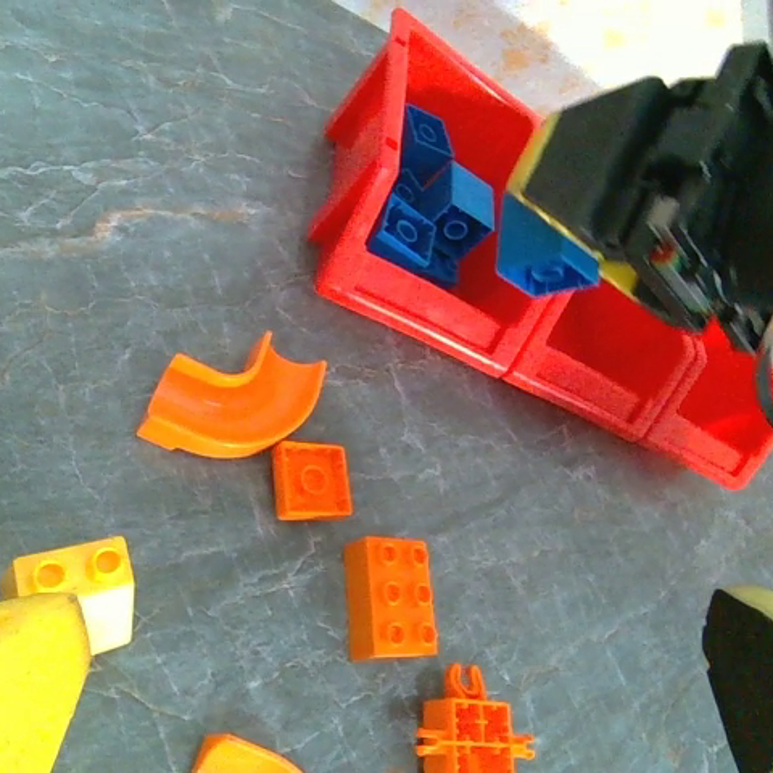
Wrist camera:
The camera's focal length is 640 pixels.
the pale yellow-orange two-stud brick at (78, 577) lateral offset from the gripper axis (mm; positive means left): 93
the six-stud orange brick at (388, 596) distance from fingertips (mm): 173
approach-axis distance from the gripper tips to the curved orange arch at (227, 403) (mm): 163
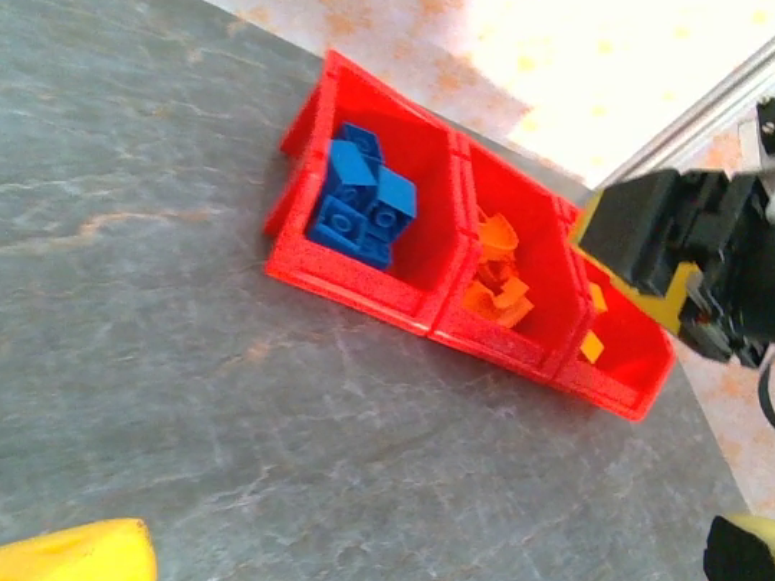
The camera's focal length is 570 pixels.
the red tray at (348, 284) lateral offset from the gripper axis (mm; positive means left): 50
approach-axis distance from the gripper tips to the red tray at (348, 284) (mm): 272
